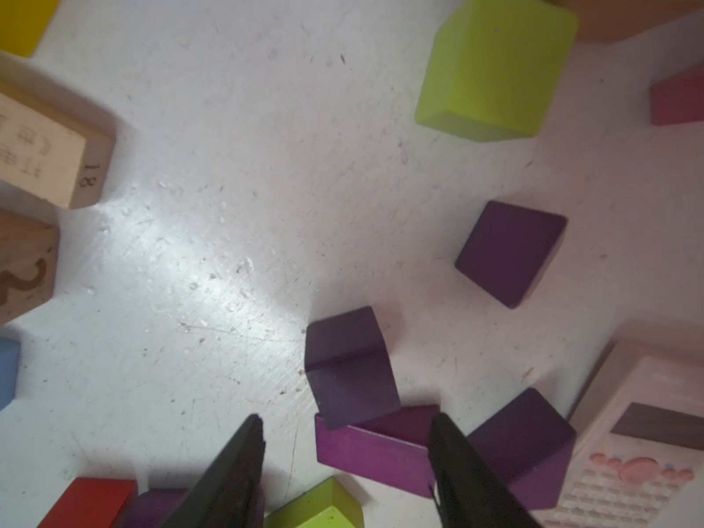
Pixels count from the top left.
Prompt: Depth estimate for the dark purple wooden cube at pixel <347, 365>, please.
A: 5.3 centimeters
B: 10.6 centimeters
Response: B: 10.6 centimeters

Prompt: The surface at <681, 258> — depth?
A: 14.2 centimeters
B: 22.6 centimeters
Response: A: 14.2 centimeters

Prompt: Work out how far the pink calculator at pixel <667, 426> is from the camera's viewpoint.
A: 29.7 centimeters
B: 15.3 centimeters
C: 4.0 centimeters
D: 7.9 centimeters
Response: B: 15.3 centimeters

Prompt: Estimate, in the real 3D scene, the distance from the purple wooden bar at pixel <371, 452> to the dark purple wooden cube at pixel <347, 365>.
A: 6.2 centimeters
B: 23.8 centimeters
C: 46.5 centimeters
D: 12.2 centimeters
Response: A: 6.2 centimeters

